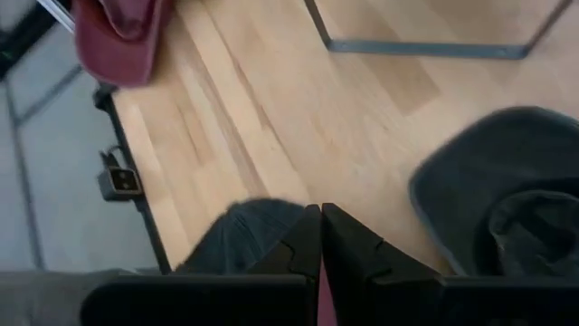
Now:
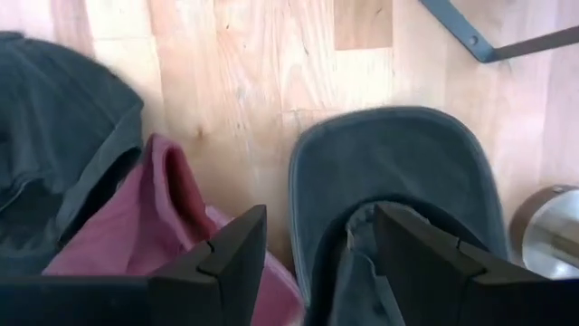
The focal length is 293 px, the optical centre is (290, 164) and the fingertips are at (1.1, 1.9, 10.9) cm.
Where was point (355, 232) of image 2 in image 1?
[503, 234]
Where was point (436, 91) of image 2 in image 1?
[499, 97]
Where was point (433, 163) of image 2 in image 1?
[537, 147]
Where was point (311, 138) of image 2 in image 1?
[418, 177]
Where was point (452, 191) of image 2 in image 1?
[569, 157]
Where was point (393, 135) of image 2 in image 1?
[482, 144]
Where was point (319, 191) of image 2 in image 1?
[448, 214]
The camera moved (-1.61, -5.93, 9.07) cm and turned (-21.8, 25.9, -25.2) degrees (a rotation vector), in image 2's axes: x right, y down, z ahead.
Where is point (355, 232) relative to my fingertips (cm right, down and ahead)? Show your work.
In image 1: (503, 234)
Lens distortion: small
Without the rotation = (503, 234) rotated by (21.8, -25.9, 25.2) degrees = (323, 162)
Disparity in y = 162 − 232 = -70 px
Pixels from centre = 162 − 164 = -2 px
Depth = (focal length × move down − pixels from centre × move ahead) ÷ disparity = (293 × (-5.93) − (-2) × 9.07) ÷ (-70) = (-1737.49 − (-18.14)) ÷ (-70) = -1719.35 ÷ (-70) = 24.6 cm
Right of the camera = (x − centre x) × depth ÷ focal length = (355 − 290) × 24.6 ÷ 293 = 5.5 cm
Down from the camera = (y − centre y) × depth ÷ focal length = (232 − 164) × 24.6 ÷ 293 = 5.7 cm
From the fingertips = (right, down, depth) − fingertips = (5.5, 5.7, 24.6) − (1.1, 1.9, 10.9) = (4.4, 3.8, 13.7) cm
Between the fingers? no
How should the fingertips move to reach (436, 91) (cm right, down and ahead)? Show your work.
In image 1: (499, 97)
Lens distortion: small
Without the rotation = (499, 97) rotated by (21.8, -25.9, 25.2) degrees = (383, 58)
Disparity in x = 383 − 436 = -53 px
Pixels from centre = 383 − 290 = 93 px
Depth = (focal length × move right − pixels from centre × move ahead) ÷ disparity = (293 × (-1.61) − 93 × 9.07) ÷ (-53) = (-471.73 − 843.51) ÷ (-53) = -1315.24 ÷ (-53) = 24.8 cm
Right of the camera = (x − centre x) × depth ÷ focal length = (436 − 290) × 24.8 ÷ 293 = 12.4 cm
Down from the camera = (y − centre y) × depth ÷ focal length = (91 − 164) × 24.8 ÷ 293 = -6.2 cm
From the fingertips = (right, down, depth) − fingertips = (12.4, -6.2, 24.8) − (1.1, 1.9, 10.9) = (11.3, -8.1, 13.9) cm
Between the fingers? no
